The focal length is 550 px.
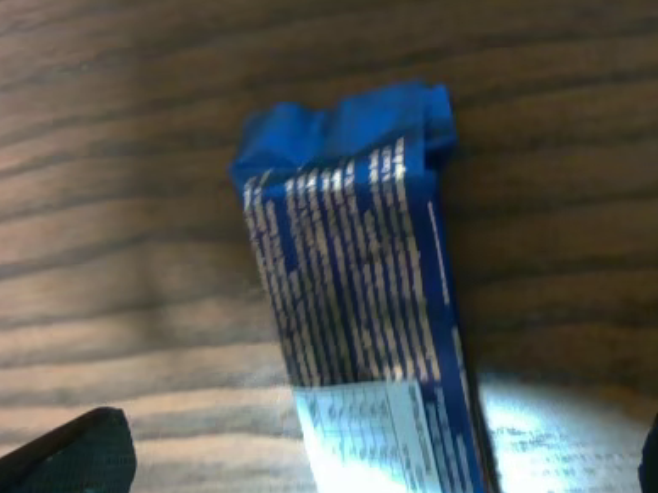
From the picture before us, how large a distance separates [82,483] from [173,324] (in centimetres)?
3.9

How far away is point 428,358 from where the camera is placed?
0.280 ft

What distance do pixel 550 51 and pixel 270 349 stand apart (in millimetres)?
78

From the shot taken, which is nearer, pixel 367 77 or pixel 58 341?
pixel 367 77

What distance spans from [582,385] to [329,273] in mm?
54

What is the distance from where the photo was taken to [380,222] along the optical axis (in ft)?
0.273

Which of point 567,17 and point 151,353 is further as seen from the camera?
point 151,353

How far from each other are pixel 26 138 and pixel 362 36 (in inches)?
2.85

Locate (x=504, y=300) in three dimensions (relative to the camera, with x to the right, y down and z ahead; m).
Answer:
(0.033, 0.010, 0.101)

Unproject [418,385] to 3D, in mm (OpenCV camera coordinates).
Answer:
(14, 22, 87)

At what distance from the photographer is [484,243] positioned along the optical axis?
10.0 centimetres

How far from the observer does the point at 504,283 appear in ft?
0.329

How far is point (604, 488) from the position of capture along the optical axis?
10.3cm

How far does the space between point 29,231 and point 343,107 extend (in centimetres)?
7.3

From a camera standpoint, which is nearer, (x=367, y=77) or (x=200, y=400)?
(x=367, y=77)

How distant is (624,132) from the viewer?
90 millimetres

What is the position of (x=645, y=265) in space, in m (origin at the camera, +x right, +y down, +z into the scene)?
(0.057, 0.003, 0.093)

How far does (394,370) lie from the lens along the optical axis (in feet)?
0.287

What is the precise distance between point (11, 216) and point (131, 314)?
0.033 metres

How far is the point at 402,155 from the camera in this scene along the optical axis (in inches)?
3.24

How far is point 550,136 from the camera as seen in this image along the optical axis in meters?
0.093
